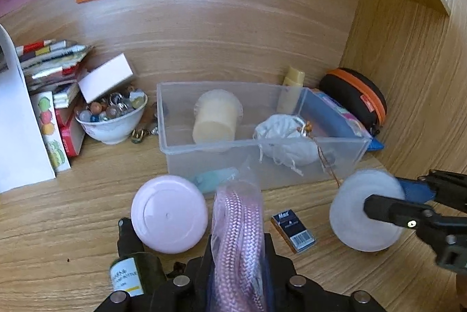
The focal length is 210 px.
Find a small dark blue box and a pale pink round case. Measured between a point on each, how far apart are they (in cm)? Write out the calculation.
Small dark blue box: pixel (293, 231), depth ≈ 20.4 cm
Pale pink round case: pixel (169, 218), depth ≈ 14.7 cm
Gap in the image plane ≈ 10.6 cm
Depth gap = 20.4 − 14.7 = 5.7 cm
Straight-line distance = √(gap in the image plane² + depth gap²) = √(10.6² + 5.7²) = 12.0 cm
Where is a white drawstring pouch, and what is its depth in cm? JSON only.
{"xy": [287, 140], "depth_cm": 19.6}
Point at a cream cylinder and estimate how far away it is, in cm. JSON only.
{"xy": [215, 118], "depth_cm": 23.8}
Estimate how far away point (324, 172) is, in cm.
26.7
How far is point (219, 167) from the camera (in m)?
0.192
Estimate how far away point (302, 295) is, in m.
0.068
